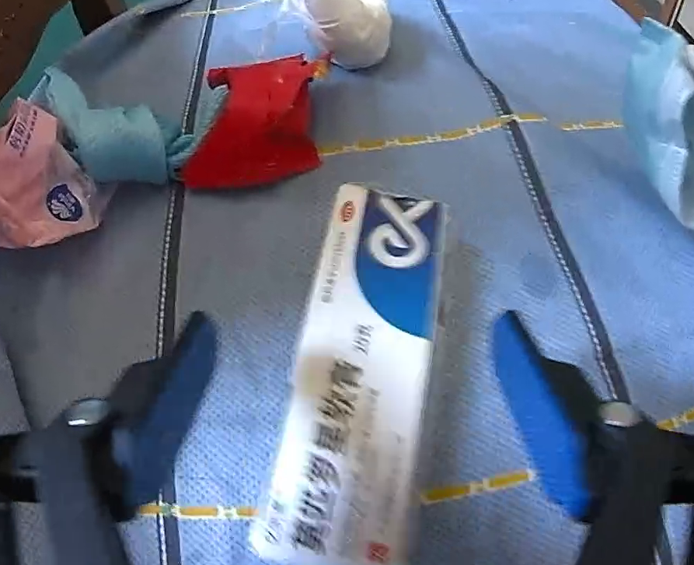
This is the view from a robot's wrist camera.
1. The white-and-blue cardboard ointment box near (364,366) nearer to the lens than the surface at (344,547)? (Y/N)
N.
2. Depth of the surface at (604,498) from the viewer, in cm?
Around 5.9 centimeters.
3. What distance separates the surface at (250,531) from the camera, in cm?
Around 14.2 centimeters.
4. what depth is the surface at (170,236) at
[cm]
Around 20.2 centimeters.
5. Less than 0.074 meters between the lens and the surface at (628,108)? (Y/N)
N.
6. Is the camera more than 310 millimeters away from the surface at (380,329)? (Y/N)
N.
